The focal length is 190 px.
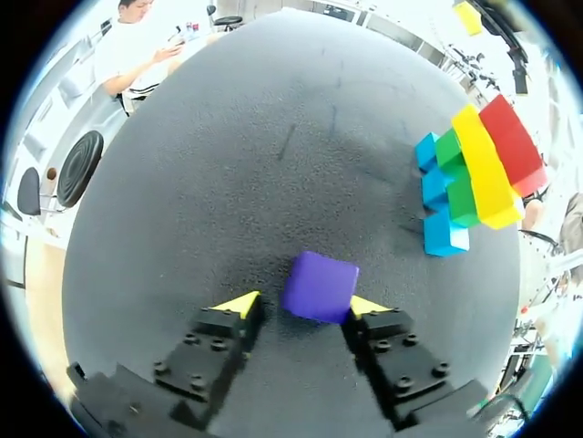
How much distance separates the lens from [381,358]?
0.168 feet

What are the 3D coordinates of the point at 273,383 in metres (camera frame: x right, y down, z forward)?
(-0.017, 0.104, 0.092)

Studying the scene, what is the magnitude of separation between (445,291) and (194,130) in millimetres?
264

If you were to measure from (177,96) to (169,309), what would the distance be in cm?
20.0

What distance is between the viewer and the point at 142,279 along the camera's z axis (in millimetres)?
93

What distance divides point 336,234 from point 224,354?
98 mm

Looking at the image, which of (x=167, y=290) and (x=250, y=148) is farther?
(x=250, y=148)

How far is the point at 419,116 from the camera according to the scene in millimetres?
197

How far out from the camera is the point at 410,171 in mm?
159

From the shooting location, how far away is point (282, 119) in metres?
0.15

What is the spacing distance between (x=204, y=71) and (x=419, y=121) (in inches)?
11.00

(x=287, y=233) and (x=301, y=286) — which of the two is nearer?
(x=301, y=286)

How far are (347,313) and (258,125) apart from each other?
0.15 meters

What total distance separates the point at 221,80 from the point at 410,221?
0.766ft

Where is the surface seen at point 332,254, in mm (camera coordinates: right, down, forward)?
(21, 20, 123)

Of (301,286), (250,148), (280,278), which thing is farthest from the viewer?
(250,148)

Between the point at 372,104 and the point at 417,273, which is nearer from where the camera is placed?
the point at 417,273

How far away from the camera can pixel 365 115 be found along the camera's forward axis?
0.17 metres

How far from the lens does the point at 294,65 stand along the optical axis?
17.9cm

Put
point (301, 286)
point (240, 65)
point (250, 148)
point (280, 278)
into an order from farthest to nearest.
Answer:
1. point (240, 65)
2. point (250, 148)
3. point (280, 278)
4. point (301, 286)

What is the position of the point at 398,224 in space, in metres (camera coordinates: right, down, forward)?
(0.078, 0.001, 0.139)

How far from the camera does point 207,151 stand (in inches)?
5.00

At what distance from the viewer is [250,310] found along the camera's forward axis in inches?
3.36
